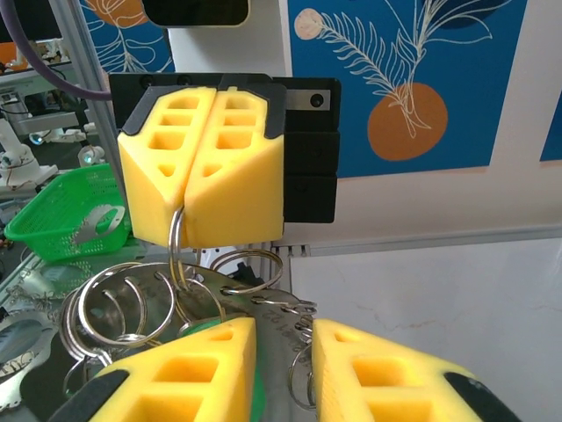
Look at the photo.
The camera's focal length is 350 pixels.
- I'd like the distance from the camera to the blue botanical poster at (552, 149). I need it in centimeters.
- 72.7 centimeters
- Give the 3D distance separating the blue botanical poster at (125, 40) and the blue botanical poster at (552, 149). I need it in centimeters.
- 88.6 centimeters
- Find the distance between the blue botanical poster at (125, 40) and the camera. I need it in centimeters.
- 62.0 centimeters
